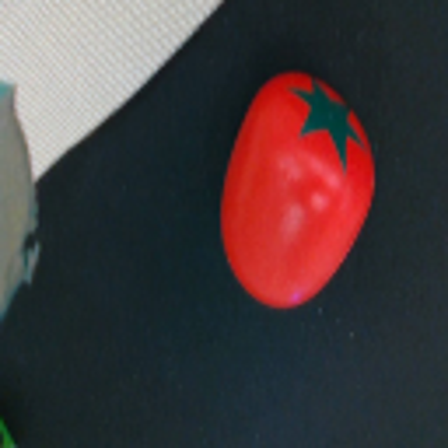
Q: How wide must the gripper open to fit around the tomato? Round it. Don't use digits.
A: five centimetres
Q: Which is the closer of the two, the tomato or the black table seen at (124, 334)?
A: the tomato
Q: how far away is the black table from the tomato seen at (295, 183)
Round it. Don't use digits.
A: ten centimetres
